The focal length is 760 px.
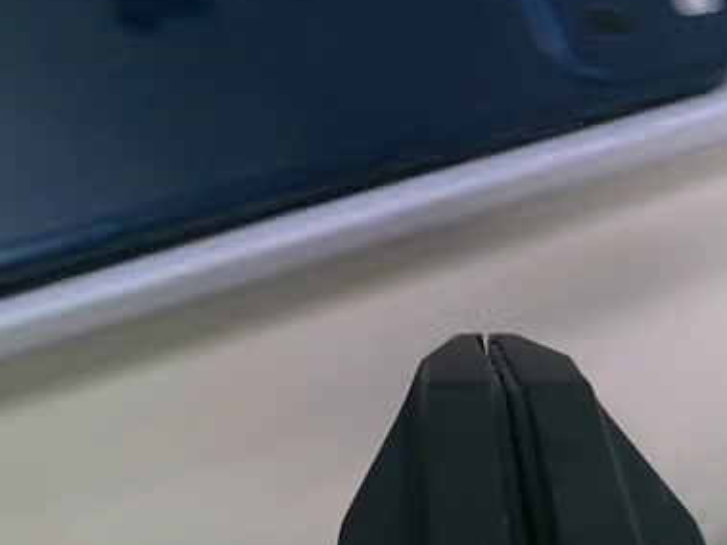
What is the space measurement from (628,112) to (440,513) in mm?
112

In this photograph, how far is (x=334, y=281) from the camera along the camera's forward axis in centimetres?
13.3

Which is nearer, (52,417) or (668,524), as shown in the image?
(668,524)

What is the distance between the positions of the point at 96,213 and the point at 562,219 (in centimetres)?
8.4

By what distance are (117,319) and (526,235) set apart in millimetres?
75

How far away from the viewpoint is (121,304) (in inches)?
4.90

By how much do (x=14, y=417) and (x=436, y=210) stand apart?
77 millimetres

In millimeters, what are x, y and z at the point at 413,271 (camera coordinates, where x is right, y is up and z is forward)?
(9, 0, 136)

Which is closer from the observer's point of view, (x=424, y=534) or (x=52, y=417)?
(x=424, y=534)

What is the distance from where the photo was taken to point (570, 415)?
0.071 m

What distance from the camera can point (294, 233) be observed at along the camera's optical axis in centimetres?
12.9

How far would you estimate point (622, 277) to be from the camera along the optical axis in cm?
14.6

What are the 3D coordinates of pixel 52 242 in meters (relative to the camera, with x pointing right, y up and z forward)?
(-0.048, 0.004, 0.120)

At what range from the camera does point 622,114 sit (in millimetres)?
147

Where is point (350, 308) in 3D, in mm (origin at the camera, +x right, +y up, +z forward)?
(-2, -6, 133)

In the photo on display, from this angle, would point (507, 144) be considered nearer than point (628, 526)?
No

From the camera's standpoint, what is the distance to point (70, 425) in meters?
0.123

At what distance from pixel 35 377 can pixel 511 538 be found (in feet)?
0.296

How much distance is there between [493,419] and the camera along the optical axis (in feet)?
0.232

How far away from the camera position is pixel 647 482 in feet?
0.217

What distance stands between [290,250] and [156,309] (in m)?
0.024
